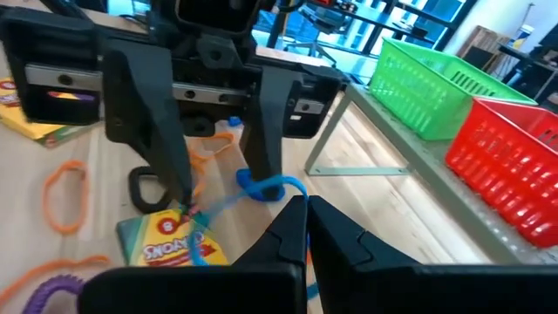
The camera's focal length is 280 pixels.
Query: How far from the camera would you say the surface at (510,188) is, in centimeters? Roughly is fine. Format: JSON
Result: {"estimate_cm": 20}
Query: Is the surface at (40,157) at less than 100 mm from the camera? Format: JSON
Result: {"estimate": false}
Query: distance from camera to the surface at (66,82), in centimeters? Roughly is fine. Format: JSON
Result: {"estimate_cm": 14}
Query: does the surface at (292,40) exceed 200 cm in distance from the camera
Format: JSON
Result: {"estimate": true}
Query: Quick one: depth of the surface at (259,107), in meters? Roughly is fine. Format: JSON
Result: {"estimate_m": 0.16}
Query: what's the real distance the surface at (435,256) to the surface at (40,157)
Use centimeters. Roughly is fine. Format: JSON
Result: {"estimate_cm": 46}
